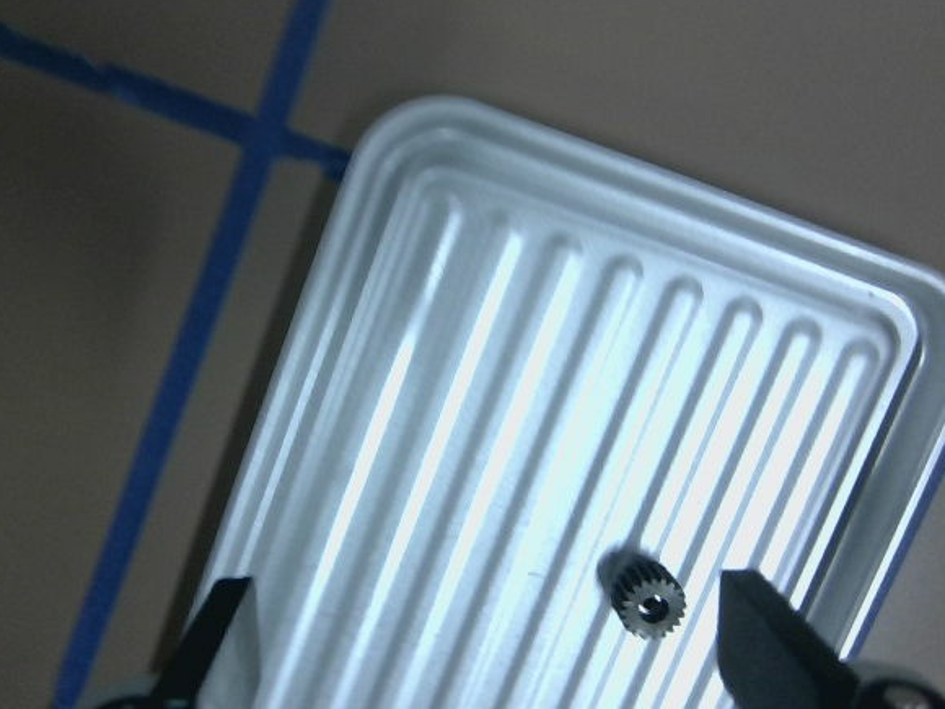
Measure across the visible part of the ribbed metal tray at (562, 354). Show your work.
Real span ≈ 20.3 cm
Edge pixels: (275, 372), (883, 587)
Apparent span = sqrt((883 - 275)^2 + (587 - 372)^2) = 645 px
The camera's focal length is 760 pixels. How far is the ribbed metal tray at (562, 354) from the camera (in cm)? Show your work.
Depth = focal length * real span / apparent span = 760 * 20.3 / 645 = 23.9 cm
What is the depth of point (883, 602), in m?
0.252
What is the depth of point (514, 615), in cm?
24.9
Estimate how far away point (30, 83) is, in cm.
22.8
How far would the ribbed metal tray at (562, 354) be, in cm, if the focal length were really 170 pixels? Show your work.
Depth = focal length * real span / apparent span = 170 * 20.3 / 645 = 5.4 cm
